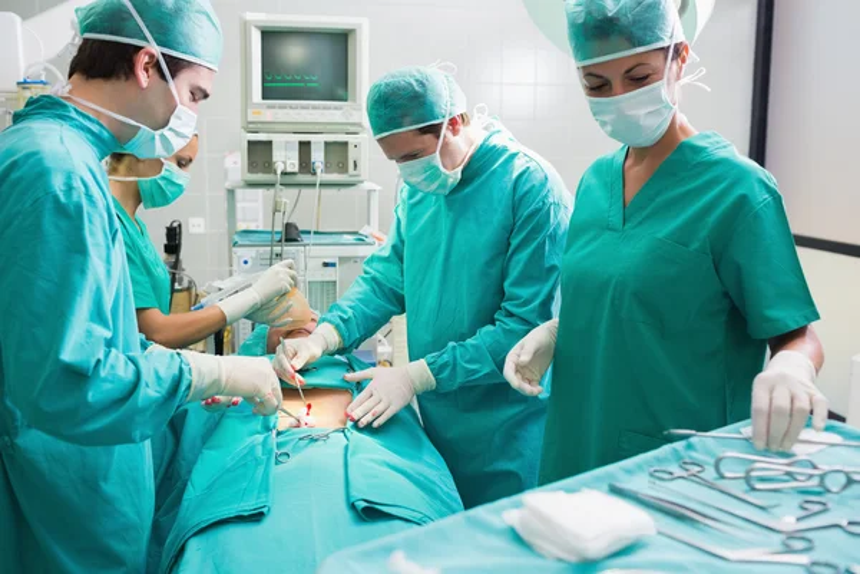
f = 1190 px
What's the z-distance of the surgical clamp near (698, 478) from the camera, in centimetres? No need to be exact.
Close to 139 cm.

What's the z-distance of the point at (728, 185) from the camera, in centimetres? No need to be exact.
Close to 174 cm.

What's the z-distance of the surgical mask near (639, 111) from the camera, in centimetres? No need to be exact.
Close to 180 cm.

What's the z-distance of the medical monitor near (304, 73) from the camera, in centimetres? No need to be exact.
Close to 305 cm.

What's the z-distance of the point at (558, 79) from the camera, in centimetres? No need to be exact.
Close to 417 cm.

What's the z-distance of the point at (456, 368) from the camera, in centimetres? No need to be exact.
Close to 217 cm.

